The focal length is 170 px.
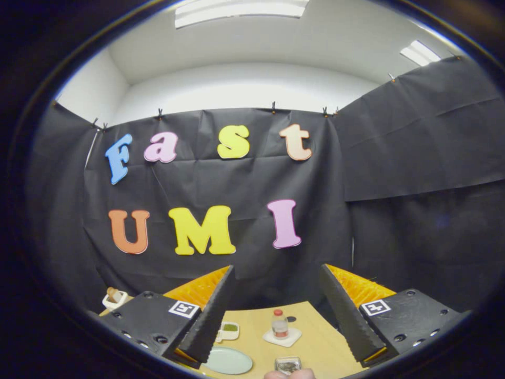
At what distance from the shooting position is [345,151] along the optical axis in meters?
0.97

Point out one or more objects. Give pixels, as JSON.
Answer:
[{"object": "small bottle", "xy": [279, 324]}, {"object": "small white dish", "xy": [230, 330]}, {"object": "small wire cutlery holder", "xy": [287, 364]}, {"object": "worktop", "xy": [316, 342]}, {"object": "pale round plate", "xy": [227, 362]}]

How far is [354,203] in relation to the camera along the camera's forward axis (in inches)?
34.42

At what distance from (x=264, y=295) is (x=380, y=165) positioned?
1045mm

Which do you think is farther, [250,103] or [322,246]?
[250,103]

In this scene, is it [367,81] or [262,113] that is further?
[367,81]

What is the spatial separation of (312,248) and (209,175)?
0.76m

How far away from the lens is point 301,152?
3.423 feet

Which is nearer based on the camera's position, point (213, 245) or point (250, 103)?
point (213, 245)

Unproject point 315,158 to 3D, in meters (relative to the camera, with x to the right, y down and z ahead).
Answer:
(0.402, -0.235, 1.021)

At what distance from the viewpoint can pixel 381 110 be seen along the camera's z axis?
63.8cm

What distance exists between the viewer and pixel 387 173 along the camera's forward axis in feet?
2.10

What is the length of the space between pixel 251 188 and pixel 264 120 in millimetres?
561

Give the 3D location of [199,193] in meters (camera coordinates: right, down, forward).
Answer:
(-0.300, 0.020, 0.915)

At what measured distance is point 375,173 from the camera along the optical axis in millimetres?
725

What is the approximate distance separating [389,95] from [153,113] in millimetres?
1633

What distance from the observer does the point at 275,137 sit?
1.07 meters

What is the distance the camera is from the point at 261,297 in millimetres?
773
